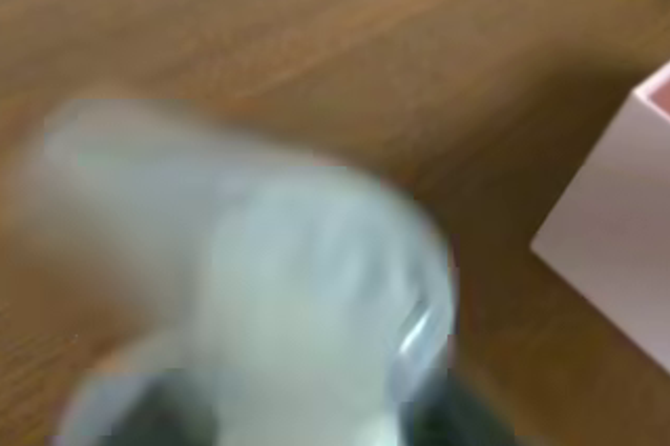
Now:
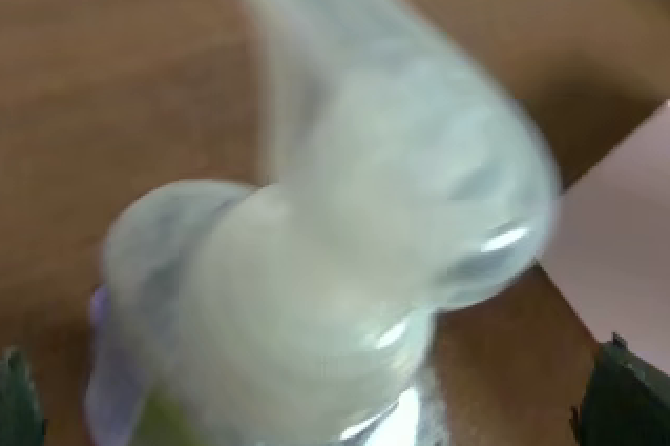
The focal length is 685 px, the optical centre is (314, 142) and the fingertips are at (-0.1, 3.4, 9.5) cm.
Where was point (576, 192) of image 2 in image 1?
[572, 190]
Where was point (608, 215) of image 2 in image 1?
[607, 207]
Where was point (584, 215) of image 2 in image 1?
[583, 213]
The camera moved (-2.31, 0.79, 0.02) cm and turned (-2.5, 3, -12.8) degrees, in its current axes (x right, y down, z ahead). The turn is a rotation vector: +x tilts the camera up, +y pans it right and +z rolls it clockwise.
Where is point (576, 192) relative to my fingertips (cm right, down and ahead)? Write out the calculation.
Same point in image 1: (572, 190)
Lens distortion: small
Without the rotation = (572, 190) rotated by (2.5, -3, 12.8) degrees = (518, 210)
Disparity in x = 518 - 576 = -58 px
Pixels from centre = 518 - 314 = 204 px
Depth = (focal length * move right - pixels from centre * move ahead) / disparity = (685 * (-2.31) - 204 * 0.02) / (-58) = (-1582.35 - 4.08) / (-58) = -1586.43 / (-58) = 27.4 cm
Right of the camera = (x - centre x) * depth / focal length = (576 - 314) * 27.4 / 685 = 10.5 cm
Down from the camera = (y - centre y) * depth / focal length = (192 - 142) * 27.4 / 685 = 2.0 cm
From the fingertips = (right, down, depth) - fingertips = (10.5, 2.0, 27.4) - (-0.1, 3.4, 9.5) = (10.6, -1.4, 17.9) cm
Is that point where the fingertips would close? no
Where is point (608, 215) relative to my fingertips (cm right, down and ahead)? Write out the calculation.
Same point in image 1: (607, 207)
Lens distortion: small
Without the rotation = (607, 207) rotated by (2.5, -3, 12.8) degrees = (547, 234)
Disparity in x = 547 - 608 = -61 px
Pixels from centre = 547 - 314 = 233 px
Depth = (focal length * move right - pixels from centre * move ahead) / disparity = (685 * (-2.31) - 233 * 0.02) / (-61) = (-1582.35 - 4.66) / (-61) = -1587.01 / (-61) = 26.0 cm
Right of the camera = (x - centre x) * depth / focal length = (608 - 314) * 26.0 / 685 = 11.2 cm
Down from the camera = (y - centre y) * depth / focal length = (215 - 142) * 26.0 / 685 = 2.8 cm
From the fingertips = (right, down, depth) - fingertips = (11.2, 2.8, 26.0) - (-0.1, 3.4, 9.5) = (11.3, -0.6, 16.5) cm
Is that point where the fingertips would close? no
